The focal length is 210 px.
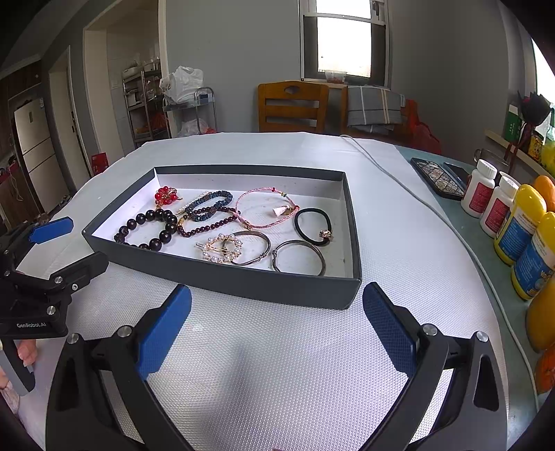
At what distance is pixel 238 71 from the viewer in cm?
101.8

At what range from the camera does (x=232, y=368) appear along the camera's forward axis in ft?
0.397

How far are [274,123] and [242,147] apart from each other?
807mm

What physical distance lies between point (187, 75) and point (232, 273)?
4.081 feet

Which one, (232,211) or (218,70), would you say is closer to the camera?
(232,211)

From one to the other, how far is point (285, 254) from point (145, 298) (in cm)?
14.1

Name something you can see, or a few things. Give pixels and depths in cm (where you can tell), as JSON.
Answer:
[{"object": "blue bead bracelet", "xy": [208, 205]}, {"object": "red bead brooch", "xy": [165, 195], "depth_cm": 27.2}, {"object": "black hair tie", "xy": [314, 227]}, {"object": "grey cable", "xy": [418, 197]}, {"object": "black bead bracelet", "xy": [147, 227]}, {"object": "pink cord bracelet", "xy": [267, 208]}]

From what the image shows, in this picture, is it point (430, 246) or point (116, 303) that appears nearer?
point (116, 303)

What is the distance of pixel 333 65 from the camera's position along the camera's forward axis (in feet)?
3.241

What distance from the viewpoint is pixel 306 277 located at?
133 millimetres

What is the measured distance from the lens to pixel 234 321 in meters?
0.151

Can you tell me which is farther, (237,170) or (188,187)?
(188,187)

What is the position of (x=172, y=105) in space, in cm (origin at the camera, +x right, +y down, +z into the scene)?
(-61.0, -72.9, 101.7)

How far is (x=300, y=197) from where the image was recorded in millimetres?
280

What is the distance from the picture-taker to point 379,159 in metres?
0.397

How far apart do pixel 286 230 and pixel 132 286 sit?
0.569 feet

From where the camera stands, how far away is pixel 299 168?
264 millimetres

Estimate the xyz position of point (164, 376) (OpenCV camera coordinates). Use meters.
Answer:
(-0.079, 0.107, 0.110)
